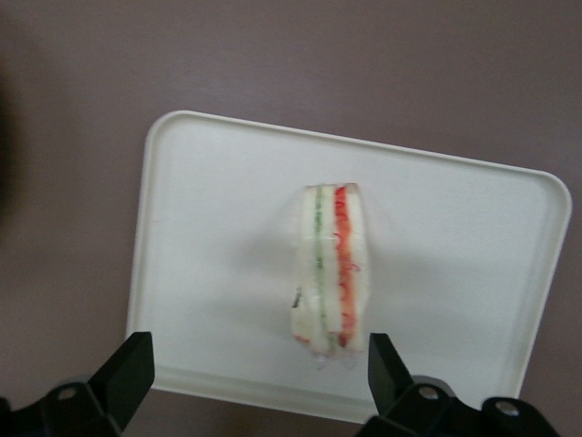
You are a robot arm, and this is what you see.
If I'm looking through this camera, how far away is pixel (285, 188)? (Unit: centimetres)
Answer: Its depth is about 33.2 centimetres.
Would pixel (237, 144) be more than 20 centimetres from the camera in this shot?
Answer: Yes
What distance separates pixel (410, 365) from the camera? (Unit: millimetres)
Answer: I'd say 351 millimetres.
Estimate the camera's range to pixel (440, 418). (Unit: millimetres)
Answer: Close to 93 millimetres.
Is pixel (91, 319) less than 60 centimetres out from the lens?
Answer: Yes
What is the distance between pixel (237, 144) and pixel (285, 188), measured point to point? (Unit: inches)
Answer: Close to 2.3 inches.
